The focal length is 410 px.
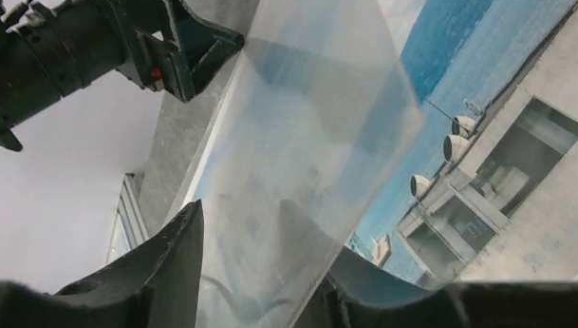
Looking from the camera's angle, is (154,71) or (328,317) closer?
(328,317)

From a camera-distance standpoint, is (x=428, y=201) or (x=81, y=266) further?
(x=81, y=266)

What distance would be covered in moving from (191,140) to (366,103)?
26.9 centimetres

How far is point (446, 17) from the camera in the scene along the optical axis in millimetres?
205

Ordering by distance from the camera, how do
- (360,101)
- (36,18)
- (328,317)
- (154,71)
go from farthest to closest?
(154,71) > (36,18) > (360,101) > (328,317)

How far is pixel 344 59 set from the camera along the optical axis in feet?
0.824

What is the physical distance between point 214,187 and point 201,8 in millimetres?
207

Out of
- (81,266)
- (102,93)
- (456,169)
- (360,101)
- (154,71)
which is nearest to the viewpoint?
(456,169)

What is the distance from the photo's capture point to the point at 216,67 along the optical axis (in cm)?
34.4

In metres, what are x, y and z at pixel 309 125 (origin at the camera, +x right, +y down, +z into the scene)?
(0.013, -0.026, 0.273)

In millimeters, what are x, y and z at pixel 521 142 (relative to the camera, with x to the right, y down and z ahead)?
(93, -9, 175)

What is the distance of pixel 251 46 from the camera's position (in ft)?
1.152

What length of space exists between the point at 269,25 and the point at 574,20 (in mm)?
214

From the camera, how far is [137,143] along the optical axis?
2.147ft

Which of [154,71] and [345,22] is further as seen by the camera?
[154,71]

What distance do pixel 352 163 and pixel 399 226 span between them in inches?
1.69

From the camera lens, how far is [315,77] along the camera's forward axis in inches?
10.70

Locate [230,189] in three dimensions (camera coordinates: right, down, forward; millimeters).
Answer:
(-53, 23, 361)

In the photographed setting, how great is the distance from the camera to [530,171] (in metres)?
0.171

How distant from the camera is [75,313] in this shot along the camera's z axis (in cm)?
4.0

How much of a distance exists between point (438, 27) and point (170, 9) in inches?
6.63

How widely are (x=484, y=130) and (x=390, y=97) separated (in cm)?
5.0

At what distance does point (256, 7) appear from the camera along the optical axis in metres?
0.352
